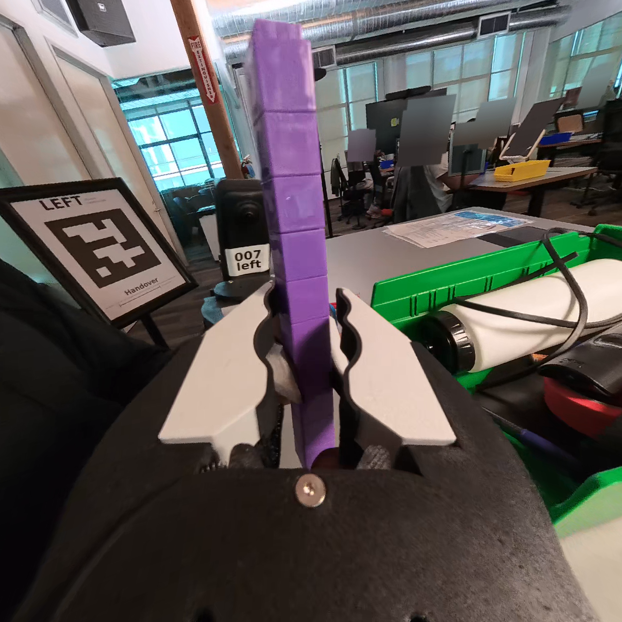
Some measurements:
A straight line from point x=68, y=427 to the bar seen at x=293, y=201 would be 30cm long.
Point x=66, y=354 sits 27cm from the camera.
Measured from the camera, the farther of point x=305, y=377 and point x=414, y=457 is point x=305, y=377.
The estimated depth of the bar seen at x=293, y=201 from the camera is 10cm.
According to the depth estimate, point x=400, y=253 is 62cm from the camera.
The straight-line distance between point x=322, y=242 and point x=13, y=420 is 29cm.
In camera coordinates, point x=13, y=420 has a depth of 21cm.
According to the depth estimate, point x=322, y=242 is 11cm from the camera.
